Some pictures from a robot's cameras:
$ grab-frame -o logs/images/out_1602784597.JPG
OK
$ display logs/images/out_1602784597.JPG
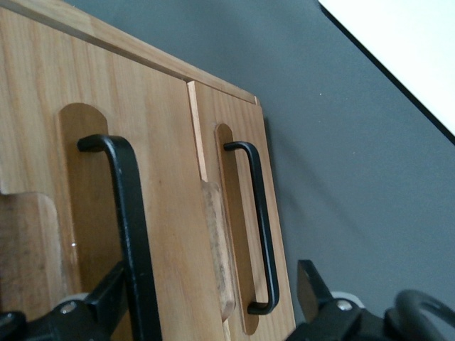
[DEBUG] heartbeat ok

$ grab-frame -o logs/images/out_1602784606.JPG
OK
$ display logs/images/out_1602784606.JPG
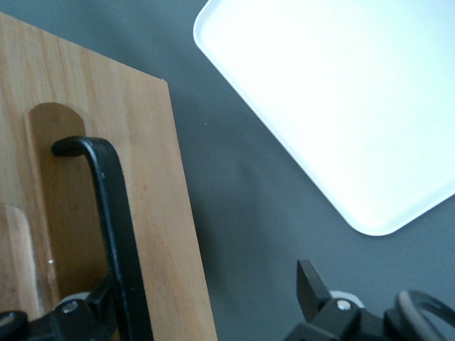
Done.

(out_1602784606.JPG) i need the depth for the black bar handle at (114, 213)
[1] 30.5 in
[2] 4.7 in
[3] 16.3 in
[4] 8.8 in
[2]
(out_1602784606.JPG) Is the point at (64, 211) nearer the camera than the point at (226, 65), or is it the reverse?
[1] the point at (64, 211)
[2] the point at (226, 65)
[1]
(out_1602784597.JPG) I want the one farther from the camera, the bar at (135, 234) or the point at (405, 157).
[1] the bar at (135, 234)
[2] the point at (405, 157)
[2]
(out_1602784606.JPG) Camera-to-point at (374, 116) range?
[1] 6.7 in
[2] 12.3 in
[2]
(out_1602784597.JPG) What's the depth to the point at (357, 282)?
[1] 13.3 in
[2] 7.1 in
[1]
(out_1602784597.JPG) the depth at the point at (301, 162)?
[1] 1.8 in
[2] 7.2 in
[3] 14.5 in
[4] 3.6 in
[3]
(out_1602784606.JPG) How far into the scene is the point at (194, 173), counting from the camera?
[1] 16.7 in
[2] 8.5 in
[1]
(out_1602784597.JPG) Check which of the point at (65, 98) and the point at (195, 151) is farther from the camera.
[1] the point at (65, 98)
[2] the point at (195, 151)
[2]
